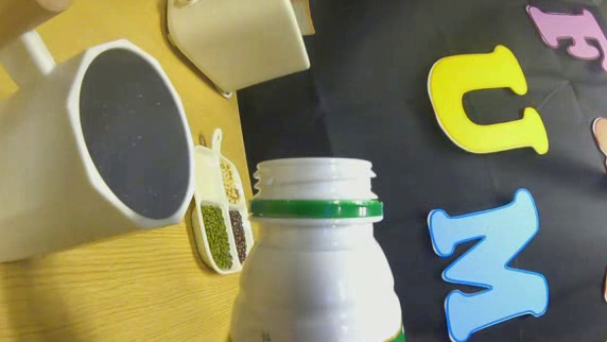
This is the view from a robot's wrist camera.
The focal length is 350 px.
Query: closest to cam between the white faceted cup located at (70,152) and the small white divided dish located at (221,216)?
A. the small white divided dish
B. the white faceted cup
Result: B.
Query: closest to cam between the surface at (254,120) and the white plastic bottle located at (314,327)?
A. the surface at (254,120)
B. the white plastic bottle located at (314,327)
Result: B.
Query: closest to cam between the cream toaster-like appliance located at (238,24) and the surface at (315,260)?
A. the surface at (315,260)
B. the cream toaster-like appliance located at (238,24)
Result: A.
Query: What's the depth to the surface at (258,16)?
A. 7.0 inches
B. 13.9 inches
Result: B.
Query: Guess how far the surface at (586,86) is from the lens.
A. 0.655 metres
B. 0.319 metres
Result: A.
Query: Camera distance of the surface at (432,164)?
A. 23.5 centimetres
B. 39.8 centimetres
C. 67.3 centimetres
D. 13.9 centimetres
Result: C.
